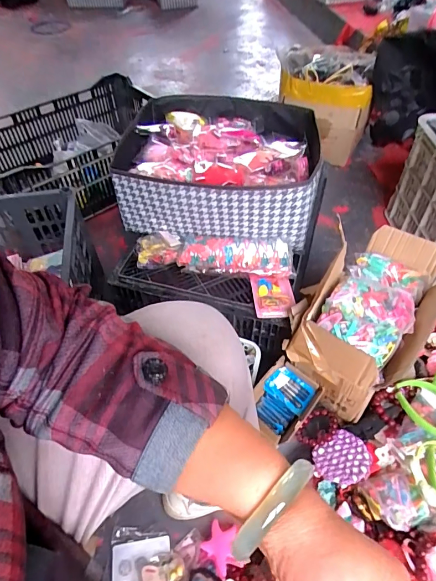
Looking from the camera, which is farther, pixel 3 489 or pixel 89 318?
pixel 89 318

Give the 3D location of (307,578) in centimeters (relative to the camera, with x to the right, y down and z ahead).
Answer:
(5.0, 16.0, 21.0)

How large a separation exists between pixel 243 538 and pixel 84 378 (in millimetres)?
146

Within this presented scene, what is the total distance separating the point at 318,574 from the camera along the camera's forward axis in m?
0.208

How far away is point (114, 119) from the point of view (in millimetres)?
1572

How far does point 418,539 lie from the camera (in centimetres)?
58.4

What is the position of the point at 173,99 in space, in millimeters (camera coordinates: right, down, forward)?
(-109, -470, 928)

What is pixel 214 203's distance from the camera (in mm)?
720

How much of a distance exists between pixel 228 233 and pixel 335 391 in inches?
14.85

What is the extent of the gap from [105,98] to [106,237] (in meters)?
0.623

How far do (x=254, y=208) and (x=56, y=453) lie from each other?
537mm

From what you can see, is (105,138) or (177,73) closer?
(105,138)

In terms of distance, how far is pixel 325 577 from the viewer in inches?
8.11

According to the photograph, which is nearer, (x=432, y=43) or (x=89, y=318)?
(x=89, y=318)

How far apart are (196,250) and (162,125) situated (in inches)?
12.06

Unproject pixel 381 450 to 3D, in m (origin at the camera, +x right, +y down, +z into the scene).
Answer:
(0.301, 0.295, 0.697)

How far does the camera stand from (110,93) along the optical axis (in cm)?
144.2

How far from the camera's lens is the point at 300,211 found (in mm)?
730

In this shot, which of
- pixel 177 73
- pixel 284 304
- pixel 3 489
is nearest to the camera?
pixel 3 489

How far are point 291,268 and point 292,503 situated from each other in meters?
0.562

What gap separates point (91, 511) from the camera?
13.35 inches

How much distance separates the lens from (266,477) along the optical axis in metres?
0.239

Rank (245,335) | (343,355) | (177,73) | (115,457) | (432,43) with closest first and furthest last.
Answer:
(115,457) < (343,355) < (245,335) < (432,43) < (177,73)
